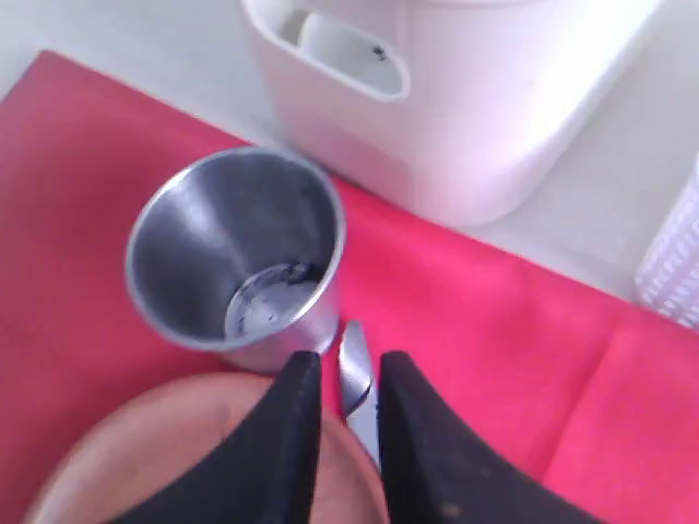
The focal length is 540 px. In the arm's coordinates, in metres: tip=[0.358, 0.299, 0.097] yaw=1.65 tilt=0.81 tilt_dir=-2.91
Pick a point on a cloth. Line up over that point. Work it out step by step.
Cloth: pixel (576, 381)
Going straight down, the gripper lands at: (387, 442)
Error right in the image ≈ 0.078 m
Error up in the image ≈ 0.024 m
Image right, in the arm's axes = (cos(yaw), sin(yaw)) = (cos(1.65), sin(1.65)) = (-0.079, 0.997)
Image up, in the arm's axes = (-sin(yaw), cos(yaw)) = (-0.997, -0.079)
Move = error right * image right + error up * image up = 0.078 * (-0.079, 0.997) + 0.024 * (-0.997, -0.079) = (-0.030, 0.076) m
New position = tip + move = (0.358, 0.299) + (-0.030, 0.076) = (0.328, 0.375) m
Distance to move = sqrt((-0.030)^2 + 0.076^2) = 0.082 m
Already lined up (within 0.02 m)? 0.082 >= 0.02, so no
